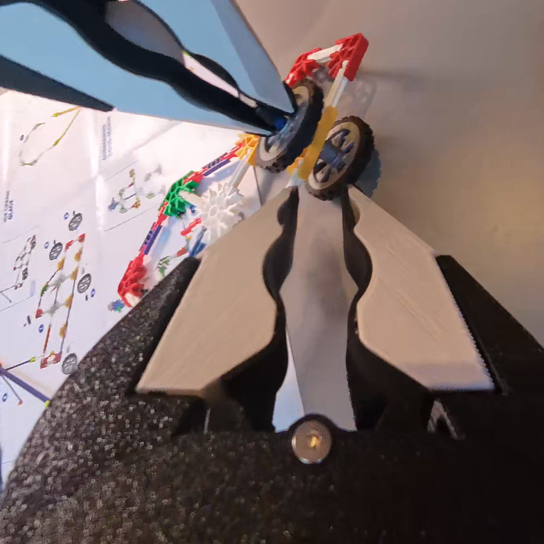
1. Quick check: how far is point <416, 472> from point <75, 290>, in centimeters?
About 29.7 centimeters apart.
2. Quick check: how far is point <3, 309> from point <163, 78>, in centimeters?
About 30.6 centimeters apart.
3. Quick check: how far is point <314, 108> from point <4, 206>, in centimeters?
About 37.0 centimeters apart.
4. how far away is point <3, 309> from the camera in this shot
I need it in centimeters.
Looks like 34.6 centimeters.
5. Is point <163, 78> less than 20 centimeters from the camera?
Yes.
